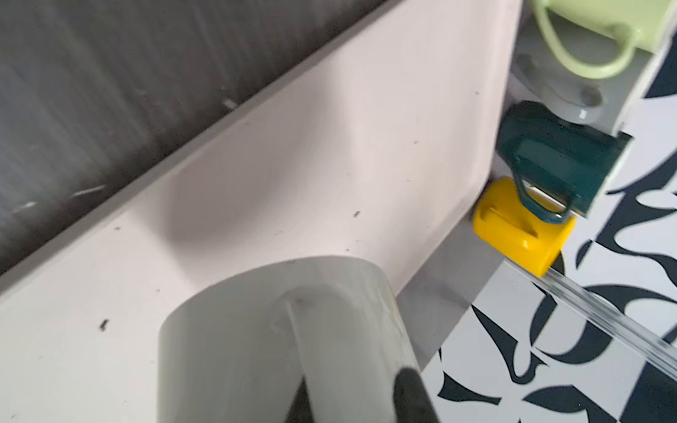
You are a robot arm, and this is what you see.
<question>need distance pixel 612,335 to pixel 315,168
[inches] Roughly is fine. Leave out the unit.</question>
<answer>33</answer>
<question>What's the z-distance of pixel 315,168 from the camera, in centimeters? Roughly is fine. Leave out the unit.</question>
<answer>23</answer>
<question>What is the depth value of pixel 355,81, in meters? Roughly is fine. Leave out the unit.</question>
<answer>0.21</answer>
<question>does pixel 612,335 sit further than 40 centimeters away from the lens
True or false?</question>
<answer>true</answer>
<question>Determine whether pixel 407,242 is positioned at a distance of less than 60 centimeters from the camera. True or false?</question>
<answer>true</answer>
